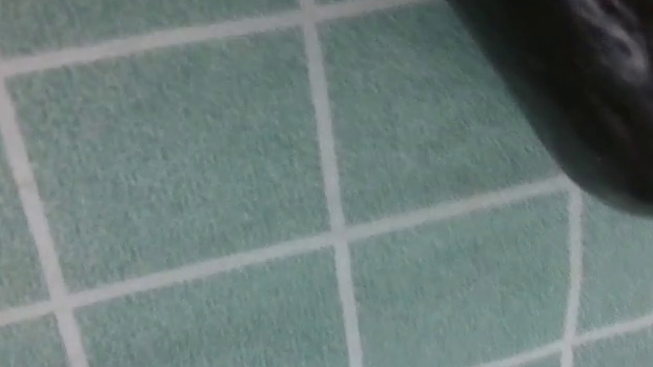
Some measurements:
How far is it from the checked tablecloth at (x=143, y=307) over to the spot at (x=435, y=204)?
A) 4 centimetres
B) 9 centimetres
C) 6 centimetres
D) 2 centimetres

C

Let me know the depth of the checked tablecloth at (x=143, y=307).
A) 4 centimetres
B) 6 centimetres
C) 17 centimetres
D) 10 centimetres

C

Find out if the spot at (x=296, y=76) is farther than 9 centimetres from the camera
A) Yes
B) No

A

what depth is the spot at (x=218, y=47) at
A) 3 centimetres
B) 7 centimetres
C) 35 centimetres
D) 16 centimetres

D

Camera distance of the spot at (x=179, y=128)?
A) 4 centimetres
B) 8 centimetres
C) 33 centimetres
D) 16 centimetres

D

